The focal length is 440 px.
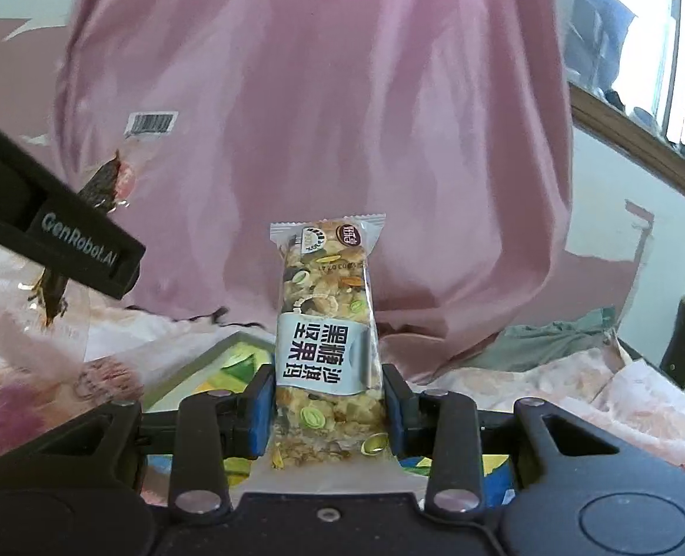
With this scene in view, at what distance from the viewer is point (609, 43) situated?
76.8 centimetres

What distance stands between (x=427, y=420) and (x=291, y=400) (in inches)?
1.68

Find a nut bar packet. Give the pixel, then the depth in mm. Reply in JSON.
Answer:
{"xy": [326, 327], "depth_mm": 144}

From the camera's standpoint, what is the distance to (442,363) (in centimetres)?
69.6

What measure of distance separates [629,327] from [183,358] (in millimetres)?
930

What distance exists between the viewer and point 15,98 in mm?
686

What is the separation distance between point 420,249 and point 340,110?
9.27 inches

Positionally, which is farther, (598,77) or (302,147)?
(598,77)

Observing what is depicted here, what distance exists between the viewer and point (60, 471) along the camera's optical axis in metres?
0.056

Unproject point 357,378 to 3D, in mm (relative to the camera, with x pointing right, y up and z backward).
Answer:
(5, -30, -129)

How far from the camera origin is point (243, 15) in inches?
24.96

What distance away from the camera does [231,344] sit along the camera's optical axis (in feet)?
1.676

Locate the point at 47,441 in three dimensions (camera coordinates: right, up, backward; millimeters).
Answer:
(-56, -32, -66)

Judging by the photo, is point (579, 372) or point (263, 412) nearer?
point (263, 412)

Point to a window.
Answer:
(677, 39)

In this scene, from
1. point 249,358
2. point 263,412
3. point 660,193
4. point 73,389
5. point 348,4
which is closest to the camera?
point 263,412

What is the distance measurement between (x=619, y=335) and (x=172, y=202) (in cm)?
96.1

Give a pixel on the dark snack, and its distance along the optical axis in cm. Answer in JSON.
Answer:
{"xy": [99, 184], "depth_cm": 18.8}

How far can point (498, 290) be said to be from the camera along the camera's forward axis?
0.601 m

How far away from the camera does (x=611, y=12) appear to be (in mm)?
742
